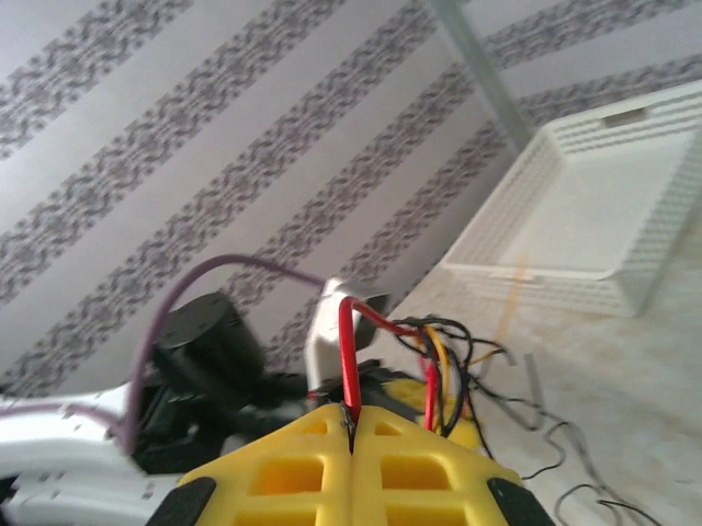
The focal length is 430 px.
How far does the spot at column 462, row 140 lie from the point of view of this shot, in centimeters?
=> 85 cm.
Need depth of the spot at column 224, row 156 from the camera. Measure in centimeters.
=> 69 cm.
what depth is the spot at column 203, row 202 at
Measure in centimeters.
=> 69 cm.
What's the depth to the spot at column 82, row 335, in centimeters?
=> 66 cm.
